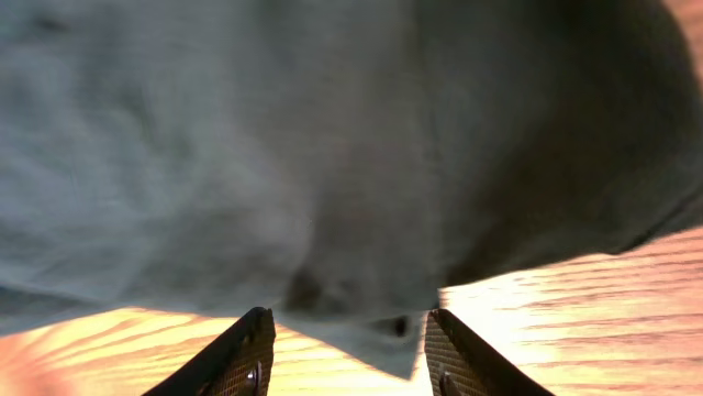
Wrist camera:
> The cloth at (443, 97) closer than 0.1 meters to the fingertips? True or false?
true
